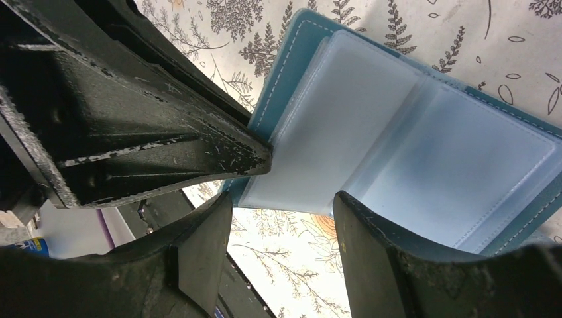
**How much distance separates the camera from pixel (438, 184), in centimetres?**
14.0 cm

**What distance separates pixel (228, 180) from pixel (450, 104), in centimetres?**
11.0 cm

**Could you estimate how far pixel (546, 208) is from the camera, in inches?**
4.6 in

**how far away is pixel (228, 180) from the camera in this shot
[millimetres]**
136 mm

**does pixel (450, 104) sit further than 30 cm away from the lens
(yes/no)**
No

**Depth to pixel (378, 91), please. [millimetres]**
131 mm

